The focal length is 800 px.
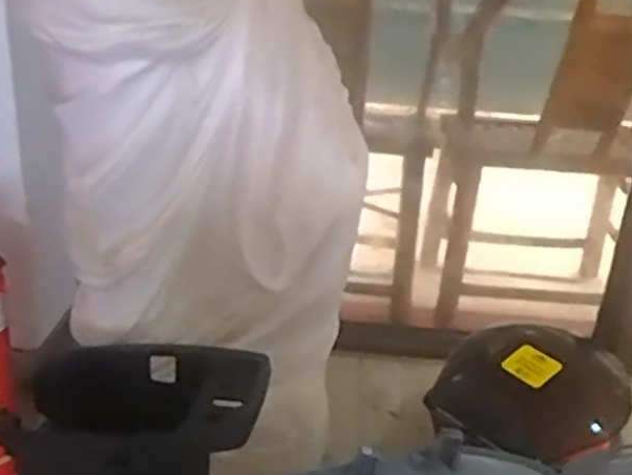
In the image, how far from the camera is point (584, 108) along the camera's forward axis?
5.892 ft

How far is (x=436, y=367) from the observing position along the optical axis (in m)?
1.627

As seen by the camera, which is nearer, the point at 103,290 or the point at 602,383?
the point at 103,290

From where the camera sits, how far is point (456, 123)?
1.991m

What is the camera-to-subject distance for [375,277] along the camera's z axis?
6.472ft

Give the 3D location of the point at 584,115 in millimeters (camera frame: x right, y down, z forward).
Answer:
(600, -273, 1803)

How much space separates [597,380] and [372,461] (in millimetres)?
493

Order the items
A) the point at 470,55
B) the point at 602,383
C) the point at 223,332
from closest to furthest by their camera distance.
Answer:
the point at 223,332
the point at 602,383
the point at 470,55

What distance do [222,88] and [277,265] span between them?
0.256 meters

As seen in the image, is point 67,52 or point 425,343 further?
point 425,343

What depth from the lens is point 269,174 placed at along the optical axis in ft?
3.675

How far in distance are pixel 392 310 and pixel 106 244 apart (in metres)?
0.896

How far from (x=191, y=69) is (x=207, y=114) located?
75 mm

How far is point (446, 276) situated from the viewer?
184.6 cm

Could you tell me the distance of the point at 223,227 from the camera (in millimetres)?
1163

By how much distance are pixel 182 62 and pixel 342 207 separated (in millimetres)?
303

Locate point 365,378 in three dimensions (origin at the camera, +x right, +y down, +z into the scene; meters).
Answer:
(0.102, 0.290, 1.637)

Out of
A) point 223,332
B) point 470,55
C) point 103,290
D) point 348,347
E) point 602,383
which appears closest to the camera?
point 103,290

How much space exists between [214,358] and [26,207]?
0.608 metres

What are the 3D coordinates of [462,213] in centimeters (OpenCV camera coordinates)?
(33.2, -5.3, 182.2)

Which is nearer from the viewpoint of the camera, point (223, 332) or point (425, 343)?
point (223, 332)

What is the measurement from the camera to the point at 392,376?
163.4 centimetres

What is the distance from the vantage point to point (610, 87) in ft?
5.825
